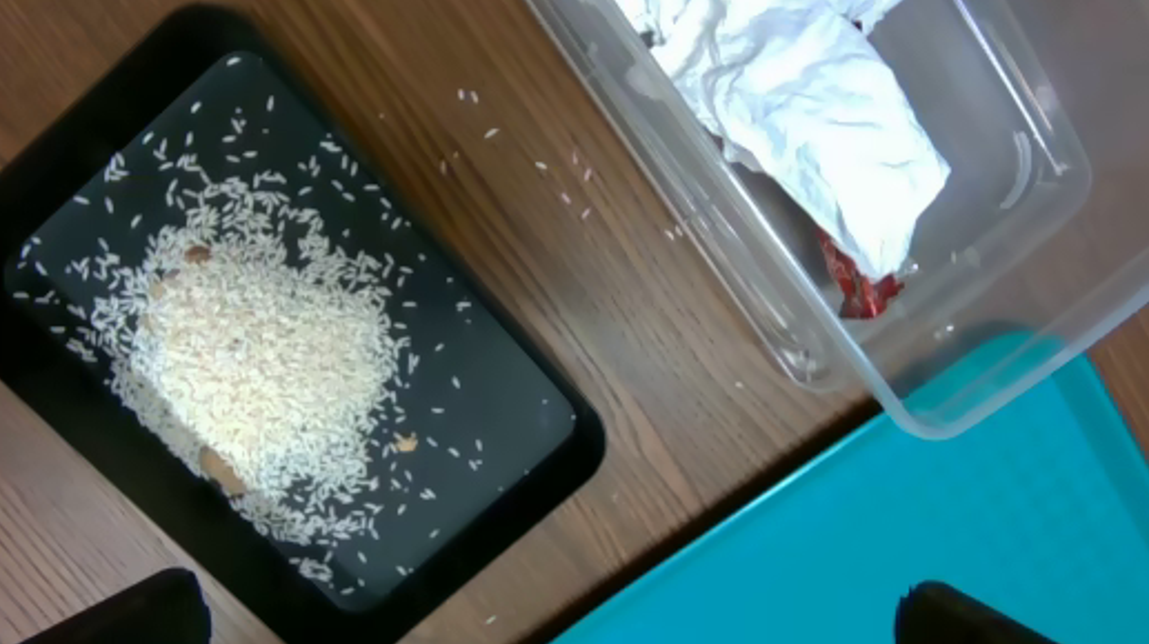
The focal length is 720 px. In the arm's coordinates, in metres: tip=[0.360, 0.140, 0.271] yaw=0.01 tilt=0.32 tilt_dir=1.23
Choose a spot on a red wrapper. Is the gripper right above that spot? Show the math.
Red wrapper: at (867, 294)
Going straight down, the gripper lands at: (496, 336)
Gap right in the image ≈ 0.168 m
Gap up in the image ≈ 0.025 m
Image right, in the arm's axes = (cos(yaw), sin(yaw)) = (cos(0.01), sin(0.01)) = (1.000, 0.010)
Image up, in the arm's axes = (-sin(yaw), cos(yaw)) = (-0.010, 1.000)
Move = gap right × image right + gap up × image up = 0.168 × (1.000, 0.010) + 0.025 × (-0.010, 1.000) = (0.168, 0.027) m
New position = tip + move = (0.360, 0.140) + (0.168, 0.027) = (0.528, 0.167) m
Length of the move = √(0.168² + 0.027²) = 0.170 m
Lined up (within 0.02 m)? 0.170 ≥ 0.02, so no
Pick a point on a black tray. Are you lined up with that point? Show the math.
Black tray: at (516, 407)
Going straight down, the gripper lands at: (496, 336)
Gap right in the image ≈ 0.011 m
Gap up in the image ≈ -0.037 m
Image right, in the arm's axes = (cos(yaw), sin(yaw)) = (cos(0.01), sin(0.01)) = (1.000, 0.010)
Image up, in the arm's axes = (-sin(yaw), cos(yaw)) = (-0.010, 1.000)
Move = gap right × image right + gap up × image up = 0.011 × (1.000, 0.010) + (-0.037) × (-0.010, 1.000) = (0.011, -0.037) m
New position = tip + move = (0.360, 0.140) + (0.011, -0.037) = (0.371, 0.103) m
Length of the move = √(0.011² + (-0.037)²) = 0.039 m
Lined up (within 0.02 m)? 0.039 ≥ 0.02, so no
